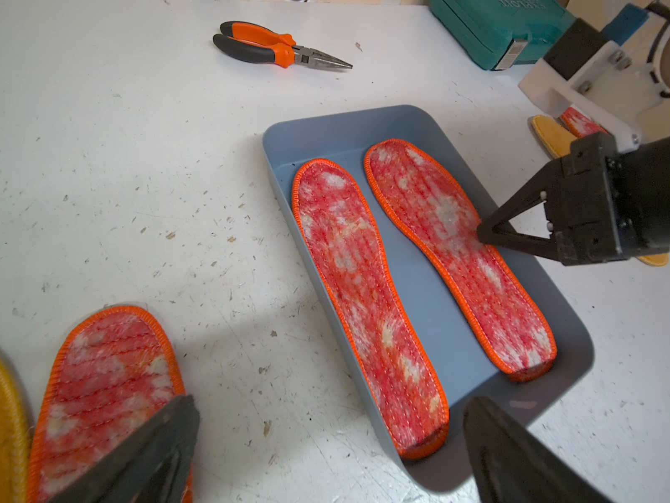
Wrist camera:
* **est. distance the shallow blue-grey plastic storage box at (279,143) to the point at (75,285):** 18.2 cm
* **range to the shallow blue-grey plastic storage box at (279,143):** 25.4 cm
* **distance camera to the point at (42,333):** 17.4 cm
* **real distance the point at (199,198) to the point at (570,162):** 27.6 cm
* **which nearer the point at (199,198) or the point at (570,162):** the point at (570,162)
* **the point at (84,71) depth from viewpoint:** 27.0 cm
